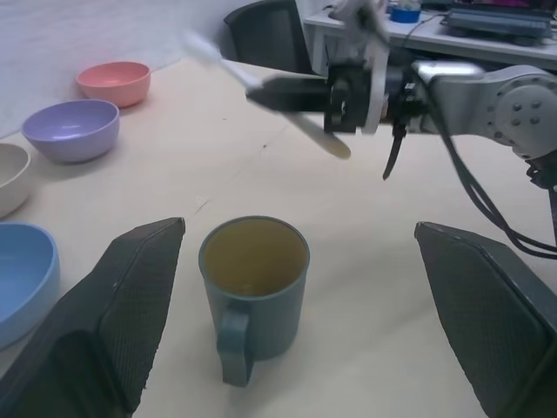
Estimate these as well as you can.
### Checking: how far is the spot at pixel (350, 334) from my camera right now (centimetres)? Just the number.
30.4

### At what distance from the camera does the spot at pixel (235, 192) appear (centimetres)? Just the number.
45.8

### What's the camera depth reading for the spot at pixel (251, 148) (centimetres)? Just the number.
53.9

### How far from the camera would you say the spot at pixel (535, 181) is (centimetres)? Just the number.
29.5

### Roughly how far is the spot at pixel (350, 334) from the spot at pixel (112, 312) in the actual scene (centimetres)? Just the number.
27.7

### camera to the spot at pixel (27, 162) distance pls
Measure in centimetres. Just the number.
41.3

